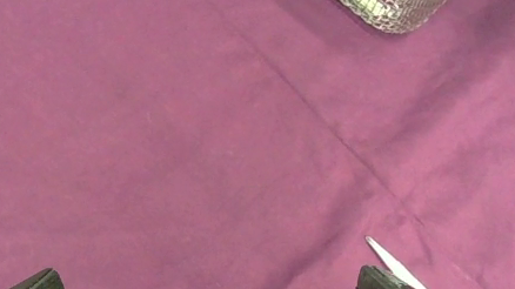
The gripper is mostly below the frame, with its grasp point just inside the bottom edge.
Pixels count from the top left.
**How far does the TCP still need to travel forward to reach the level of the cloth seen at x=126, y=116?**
approx. 17.5 cm

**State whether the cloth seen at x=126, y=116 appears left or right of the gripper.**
left

